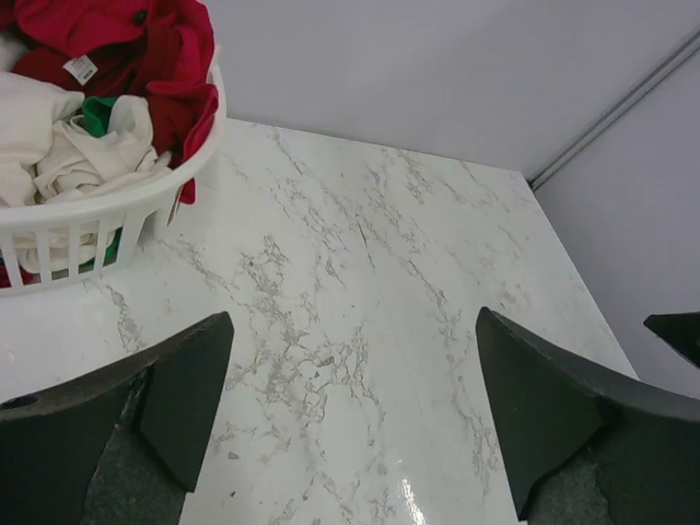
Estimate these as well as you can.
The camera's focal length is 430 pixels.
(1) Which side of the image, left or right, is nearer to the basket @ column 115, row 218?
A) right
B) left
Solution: B) left
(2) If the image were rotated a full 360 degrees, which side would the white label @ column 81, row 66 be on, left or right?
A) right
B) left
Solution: B) left
